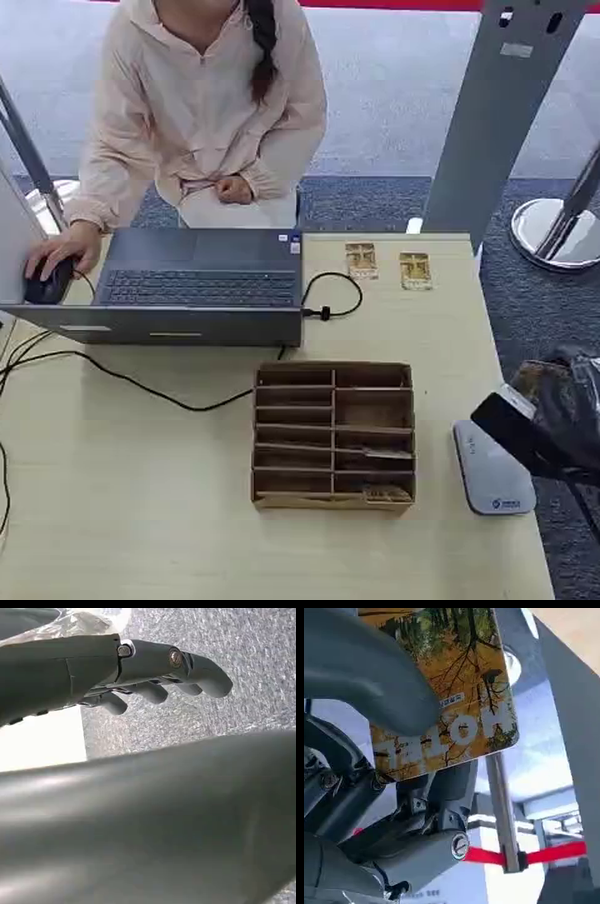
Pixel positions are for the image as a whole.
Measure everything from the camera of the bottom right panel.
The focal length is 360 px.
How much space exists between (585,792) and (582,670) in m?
0.373

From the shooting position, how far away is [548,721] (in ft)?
6.780

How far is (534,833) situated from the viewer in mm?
3671

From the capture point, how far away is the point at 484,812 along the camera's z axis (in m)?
3.084

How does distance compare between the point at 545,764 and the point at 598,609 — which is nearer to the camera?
the point at 598,609

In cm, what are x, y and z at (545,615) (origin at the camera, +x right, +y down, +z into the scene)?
(9.0, -13.6, 35.3)

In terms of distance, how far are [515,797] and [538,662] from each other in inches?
74.87

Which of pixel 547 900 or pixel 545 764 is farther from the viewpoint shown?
pixel 545 764

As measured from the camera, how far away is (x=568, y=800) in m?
3.222

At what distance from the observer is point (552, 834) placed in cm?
364.9

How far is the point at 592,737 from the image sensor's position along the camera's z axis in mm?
992

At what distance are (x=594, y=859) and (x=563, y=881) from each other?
15.7 cm

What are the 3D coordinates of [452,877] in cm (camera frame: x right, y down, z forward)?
(0.0, 106.0, 308.0)

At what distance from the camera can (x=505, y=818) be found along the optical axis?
130.4cm

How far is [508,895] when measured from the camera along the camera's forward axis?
3014 mm

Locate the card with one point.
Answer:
[440, 667]

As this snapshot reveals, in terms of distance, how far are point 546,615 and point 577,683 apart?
77.3cm

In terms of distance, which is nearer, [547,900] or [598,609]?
[598,609]
